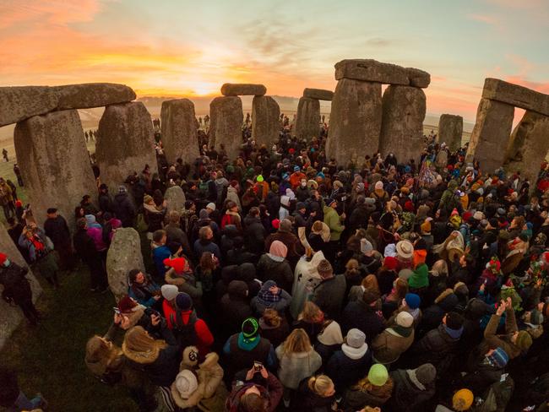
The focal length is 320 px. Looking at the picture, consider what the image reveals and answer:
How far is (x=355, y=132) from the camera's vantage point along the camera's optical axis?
16875 millimetres

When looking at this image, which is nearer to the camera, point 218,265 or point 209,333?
point 209,333

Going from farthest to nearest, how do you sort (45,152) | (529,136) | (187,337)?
(529,136), (45,152), (187,337)

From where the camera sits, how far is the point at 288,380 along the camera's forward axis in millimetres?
4254

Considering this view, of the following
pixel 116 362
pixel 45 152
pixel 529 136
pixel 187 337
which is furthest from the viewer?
pixel 529 136

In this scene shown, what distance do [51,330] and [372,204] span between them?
7.90 metres

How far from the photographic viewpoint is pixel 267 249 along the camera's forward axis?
6.90 m

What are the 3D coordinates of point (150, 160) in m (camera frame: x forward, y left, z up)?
(12.83, 4.90, 1.79)

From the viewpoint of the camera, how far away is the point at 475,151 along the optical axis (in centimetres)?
1725

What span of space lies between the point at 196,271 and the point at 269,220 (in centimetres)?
303

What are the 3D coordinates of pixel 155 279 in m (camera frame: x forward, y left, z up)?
(7.50, 2.75, -1.71)

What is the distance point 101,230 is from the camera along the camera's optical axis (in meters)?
7.52

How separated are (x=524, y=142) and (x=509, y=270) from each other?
13.9 metres

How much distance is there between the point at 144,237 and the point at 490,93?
57.7 feet

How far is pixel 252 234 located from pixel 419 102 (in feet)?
49.3

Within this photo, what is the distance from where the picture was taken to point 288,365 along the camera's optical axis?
13.5 ft

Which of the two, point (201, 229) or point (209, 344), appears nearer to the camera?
point (209, 344)

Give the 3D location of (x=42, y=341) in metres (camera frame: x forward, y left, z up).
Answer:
(6.27, 4.49, -2.63)

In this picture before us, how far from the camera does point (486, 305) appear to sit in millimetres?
4863

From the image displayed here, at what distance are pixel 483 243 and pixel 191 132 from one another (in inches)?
505

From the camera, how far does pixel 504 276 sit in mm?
7105

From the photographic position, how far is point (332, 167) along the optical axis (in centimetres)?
1363

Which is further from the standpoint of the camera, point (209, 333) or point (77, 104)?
point (77, 104)
